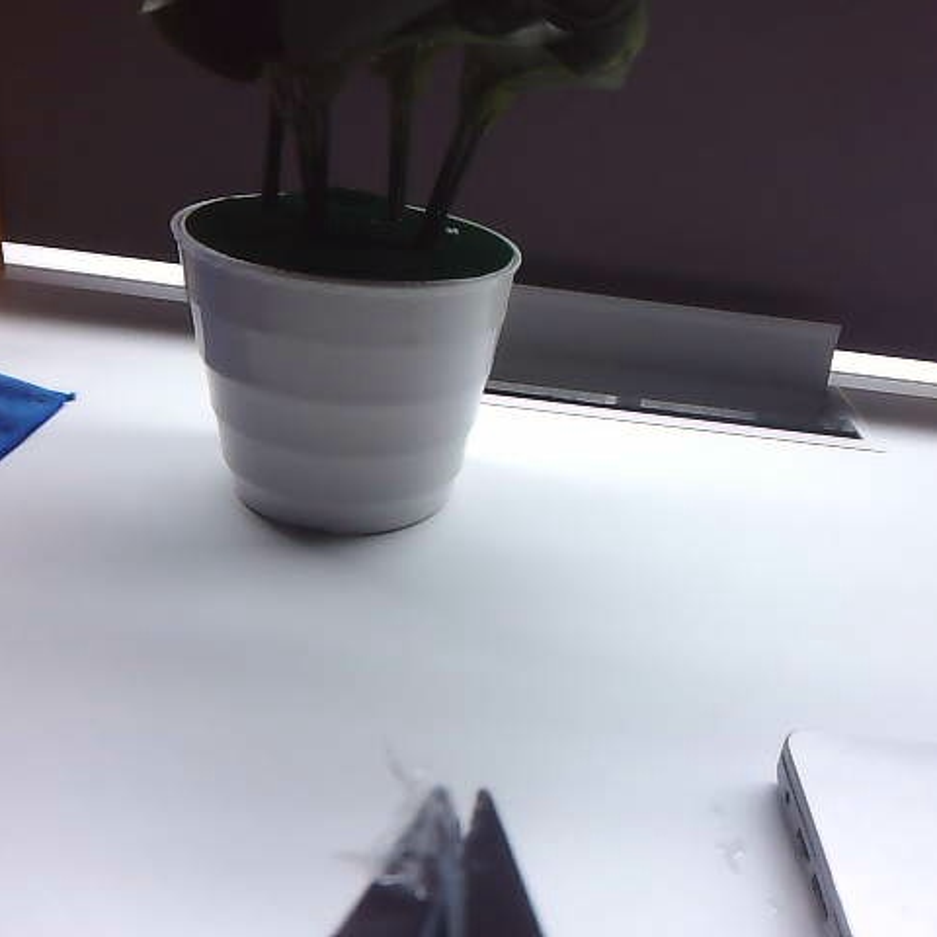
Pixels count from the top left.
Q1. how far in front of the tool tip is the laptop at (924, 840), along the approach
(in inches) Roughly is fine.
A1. roughly 5 in

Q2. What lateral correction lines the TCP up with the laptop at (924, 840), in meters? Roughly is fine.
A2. right 0.13 m

